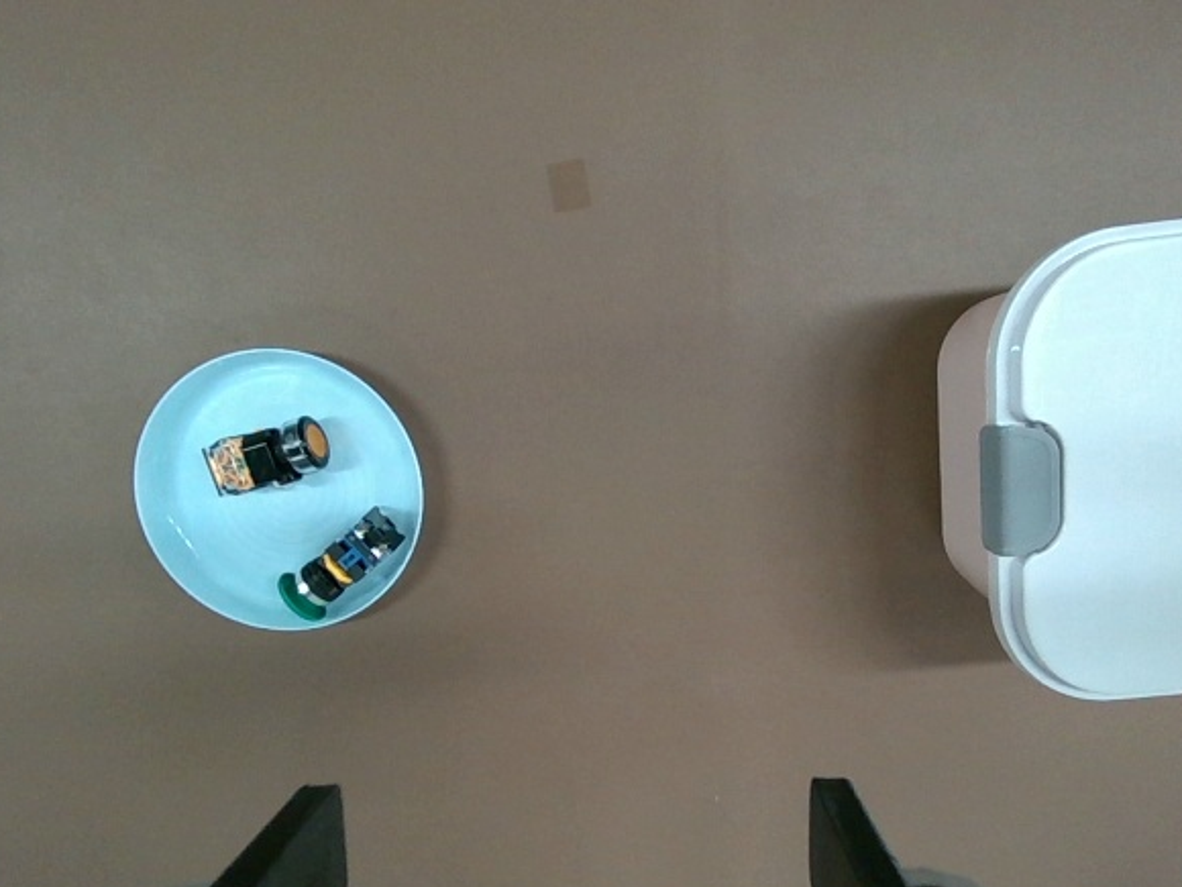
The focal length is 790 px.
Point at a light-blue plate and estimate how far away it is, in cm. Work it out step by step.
Pixel: (225, 549)
Endpoints: (135, 489), (422, 489)
Apparent size = 422 - 135 = 287 px
True size ≈ 18.6 cm
Distance = focal length · true size / apparent size = 790 · 18.6 / 287 = 51.2 cm
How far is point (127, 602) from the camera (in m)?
0.539
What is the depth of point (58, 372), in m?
0.512
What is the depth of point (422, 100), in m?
0.491
